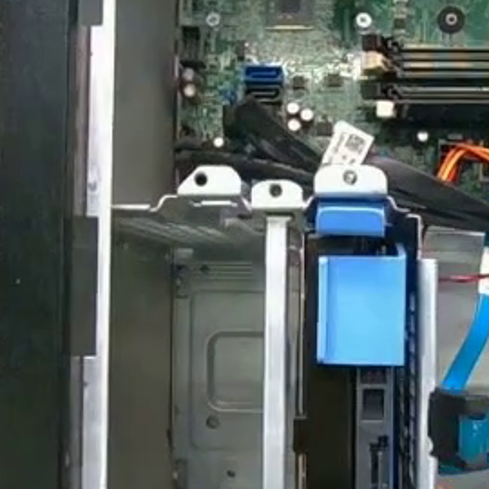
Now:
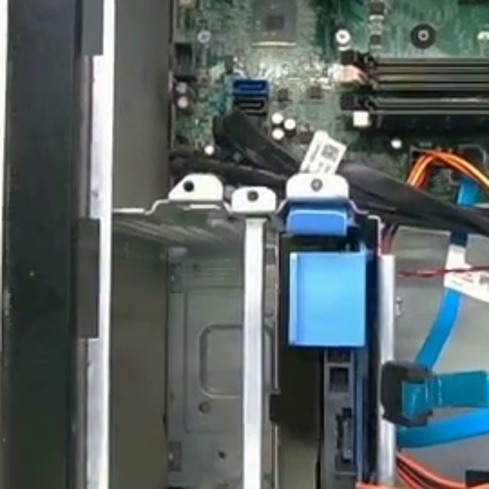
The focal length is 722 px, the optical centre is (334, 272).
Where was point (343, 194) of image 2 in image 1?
[380, 189]
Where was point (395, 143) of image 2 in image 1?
[421, 136]
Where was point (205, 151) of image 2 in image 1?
[214, 143]
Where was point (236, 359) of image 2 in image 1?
[248, 371]
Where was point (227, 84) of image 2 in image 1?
[238, 70]
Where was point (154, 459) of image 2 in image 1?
[157, 478]
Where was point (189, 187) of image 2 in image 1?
[201, 180]
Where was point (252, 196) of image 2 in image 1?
[275, 191]
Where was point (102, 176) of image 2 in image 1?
[101, 168]
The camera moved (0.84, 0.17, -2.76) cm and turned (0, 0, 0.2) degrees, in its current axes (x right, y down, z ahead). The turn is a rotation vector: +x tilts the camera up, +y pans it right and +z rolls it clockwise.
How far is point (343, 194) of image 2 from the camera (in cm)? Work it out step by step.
Same point in image 1: (380, 189)
Lens distortion: small
With the camera's turn undone = (380, 189) rotated by (0, 0, -0.2) degrees = (380, 189)
Shift in x = 380 - 343 = 37 px
Pixels from centre = 380 - 334 = 46 px
Depth = (focal length × move right - pixels from centre × move ahead) / shift = (722 × 0.84 - 46 × (-2.76)) / 37 = (606.48 - (-126.96)) / 37 = 733.44 / 37 = 19.8 cm
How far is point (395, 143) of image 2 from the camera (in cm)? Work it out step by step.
Same point in image 1: (421, 136)
Lens distortion: small
With the camera's turn undone = (421, 136) rotated by (0, 0, -0.2) degrees = (421, 136)
Shift in x = 421 - 395 = 26 px
Pixels from centre = 421 - 334 = 87 px
Depth = (focal length × move right - pixels from centre × move ahead) / shift = (722 × 0.84 - 87 × (-2.76)) / 26 = (606.48 - (-240.12)) / 26 = 846.6 / 26 = 32.6 cm
